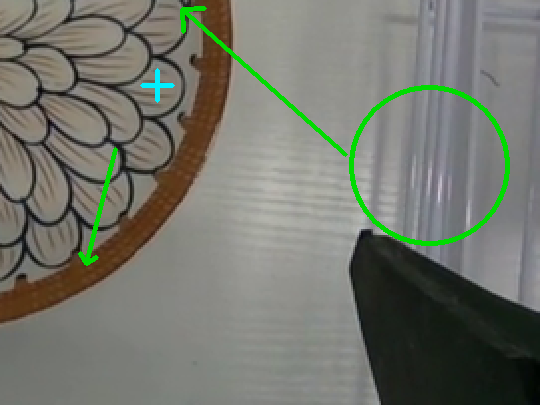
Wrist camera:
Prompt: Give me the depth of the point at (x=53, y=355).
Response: 11.7 in

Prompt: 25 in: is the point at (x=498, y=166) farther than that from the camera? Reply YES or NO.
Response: NO

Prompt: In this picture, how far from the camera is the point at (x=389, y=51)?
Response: 12.4 in

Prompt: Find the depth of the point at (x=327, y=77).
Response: 12.3 in

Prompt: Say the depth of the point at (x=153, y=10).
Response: 11.3 in

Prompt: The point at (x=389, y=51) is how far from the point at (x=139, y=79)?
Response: 3.9 in

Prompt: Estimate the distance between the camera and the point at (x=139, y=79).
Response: 11.4 in

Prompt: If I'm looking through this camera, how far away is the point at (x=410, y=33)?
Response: 12.5 in

